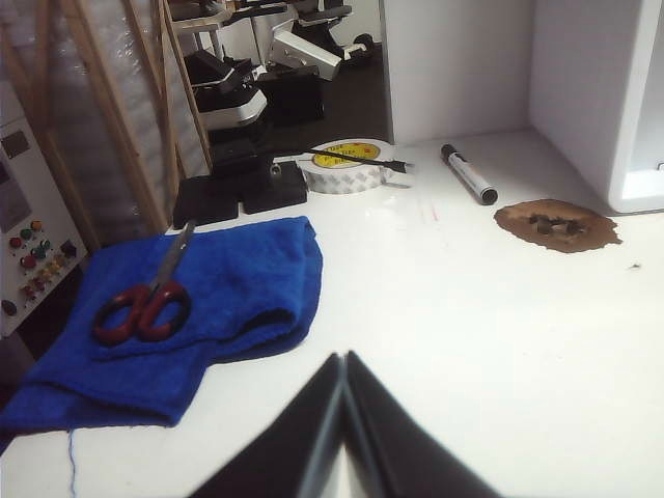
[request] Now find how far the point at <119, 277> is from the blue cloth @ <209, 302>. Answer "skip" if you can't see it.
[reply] About 12.3cm
